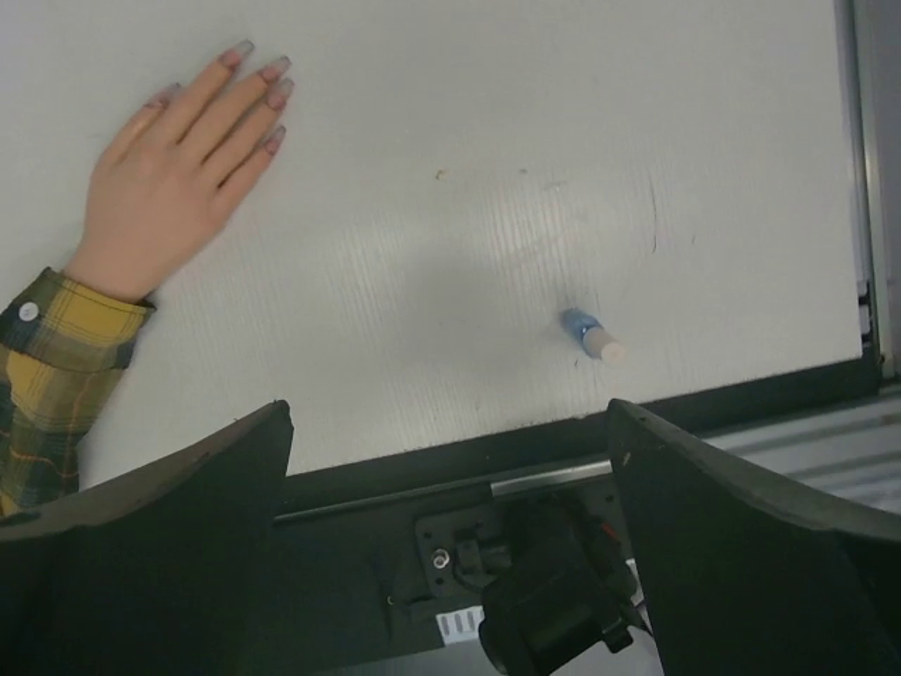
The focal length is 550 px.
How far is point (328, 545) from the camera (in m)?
0.426
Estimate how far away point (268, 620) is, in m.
0.436
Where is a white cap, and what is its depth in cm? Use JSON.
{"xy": [601, 345], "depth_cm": 35.0}
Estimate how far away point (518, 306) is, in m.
0.396
